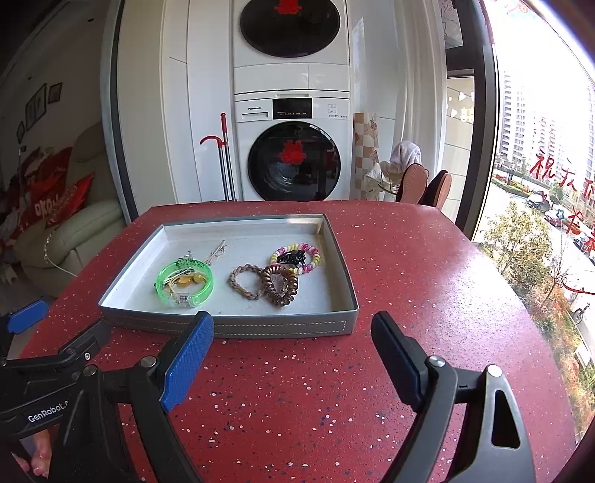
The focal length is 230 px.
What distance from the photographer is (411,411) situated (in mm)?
139

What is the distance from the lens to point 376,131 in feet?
3.667

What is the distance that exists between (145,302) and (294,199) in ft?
3.648

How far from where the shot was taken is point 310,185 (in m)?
1.223

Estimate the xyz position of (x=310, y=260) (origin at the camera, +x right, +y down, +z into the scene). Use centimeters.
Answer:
(2.7, 0.9, 32.1)

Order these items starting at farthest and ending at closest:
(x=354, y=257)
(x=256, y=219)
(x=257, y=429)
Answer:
(x=256, y=219) → (x=354, y=257) → (x=257, y=429)

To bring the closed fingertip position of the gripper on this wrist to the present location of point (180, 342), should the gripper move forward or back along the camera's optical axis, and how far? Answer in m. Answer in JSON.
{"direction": "back", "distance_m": 0.046}

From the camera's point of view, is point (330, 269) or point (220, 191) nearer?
point (330, 269)

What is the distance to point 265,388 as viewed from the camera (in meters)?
0.170

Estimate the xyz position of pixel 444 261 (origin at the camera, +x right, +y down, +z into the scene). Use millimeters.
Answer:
(248, 12, 309)

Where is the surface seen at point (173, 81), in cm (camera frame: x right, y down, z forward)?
(-55.9, -81.7, 74.7)

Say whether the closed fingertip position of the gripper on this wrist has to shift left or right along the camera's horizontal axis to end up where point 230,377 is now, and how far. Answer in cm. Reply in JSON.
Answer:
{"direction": "left", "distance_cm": 5.6}

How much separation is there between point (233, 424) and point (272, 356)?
75 millimetres

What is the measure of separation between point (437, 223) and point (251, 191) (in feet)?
3.388

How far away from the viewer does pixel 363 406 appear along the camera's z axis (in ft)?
0.496

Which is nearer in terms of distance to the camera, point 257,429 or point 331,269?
point 257,429

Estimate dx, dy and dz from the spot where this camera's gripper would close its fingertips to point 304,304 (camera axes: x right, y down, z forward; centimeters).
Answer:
(1.3, 2.0, 12.1)

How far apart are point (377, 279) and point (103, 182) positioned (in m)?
1.525

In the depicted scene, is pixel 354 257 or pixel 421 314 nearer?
pixel 421 314

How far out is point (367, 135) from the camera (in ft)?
3.659

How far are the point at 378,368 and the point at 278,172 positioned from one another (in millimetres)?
1156

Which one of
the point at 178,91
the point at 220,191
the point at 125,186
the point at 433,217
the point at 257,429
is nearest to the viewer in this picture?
the point at 257,429

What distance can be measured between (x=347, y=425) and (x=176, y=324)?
0.184 metres

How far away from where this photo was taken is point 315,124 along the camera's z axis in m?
1.032

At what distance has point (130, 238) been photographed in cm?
41.1

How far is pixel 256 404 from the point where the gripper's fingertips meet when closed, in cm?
9.7

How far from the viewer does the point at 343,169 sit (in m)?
1.171
